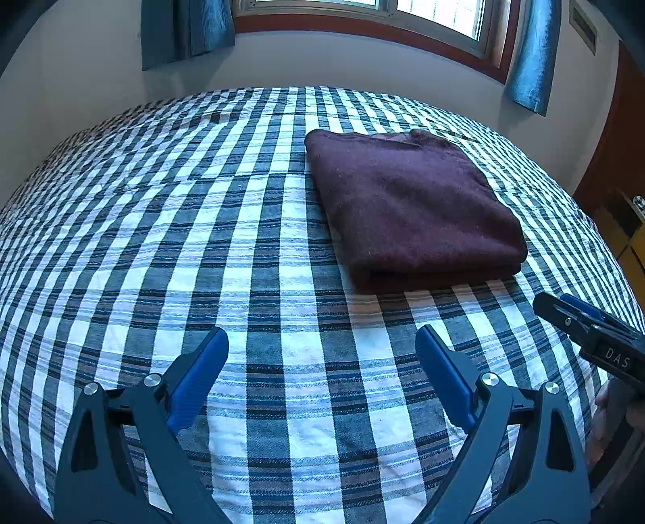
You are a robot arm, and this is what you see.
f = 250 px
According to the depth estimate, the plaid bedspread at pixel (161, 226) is 0.204 m from the camera.
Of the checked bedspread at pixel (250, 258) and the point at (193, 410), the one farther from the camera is the checked bedspread at pixel (250, 258).
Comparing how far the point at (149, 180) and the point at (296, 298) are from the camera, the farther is the point at (149, 180).
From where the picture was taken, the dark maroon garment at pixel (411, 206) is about 0.187 m away.
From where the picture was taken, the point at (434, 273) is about 0.174 m away.
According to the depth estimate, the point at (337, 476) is 0.092 m from the camera.
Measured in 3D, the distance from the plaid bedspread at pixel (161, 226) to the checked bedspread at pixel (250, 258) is 0.107 m.
